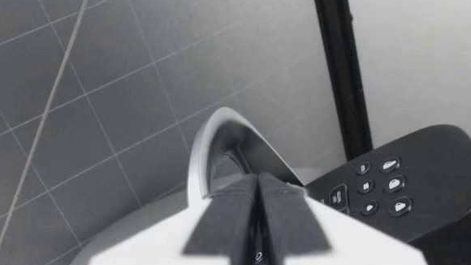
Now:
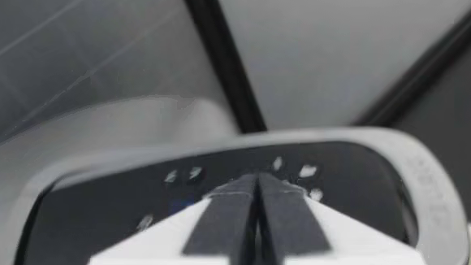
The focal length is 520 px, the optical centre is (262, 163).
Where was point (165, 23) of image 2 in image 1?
[311, 112]
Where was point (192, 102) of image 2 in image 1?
hidden
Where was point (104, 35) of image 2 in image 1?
[262, 115]
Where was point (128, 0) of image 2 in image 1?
[287, 89]
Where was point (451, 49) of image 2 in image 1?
out of view
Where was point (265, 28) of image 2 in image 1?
[396, 128]
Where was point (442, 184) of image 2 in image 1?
out of view
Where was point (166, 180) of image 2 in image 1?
hidden
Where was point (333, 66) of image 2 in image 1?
hidden
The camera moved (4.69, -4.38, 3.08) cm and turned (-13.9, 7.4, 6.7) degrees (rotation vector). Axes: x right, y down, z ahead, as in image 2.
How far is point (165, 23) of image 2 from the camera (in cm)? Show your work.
Match in image 1: (311, 112)
Lens distortion: small
With the camera's turn undone = (311, 112) rotated by (13.9, -7.4, -6.7) degrees = (230, -22)
Parallax in x = 230 − 165 = 65 px
Pixels from centre = 230 − 262 = -32 px
Depth = (focal length × move right − pixels from centre × move ahead) ÷ parallax = (520 × 4.69 − (-32) × 3.08) ÷ 65 = (2438.8 − (-98.56)) ÷ 65 = 2537.36 ÷ 65 = 39.0 cm
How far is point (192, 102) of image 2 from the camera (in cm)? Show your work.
Match in image 1: hidden, so can't triangulate
Depth by eye ≈ 32.2 cm
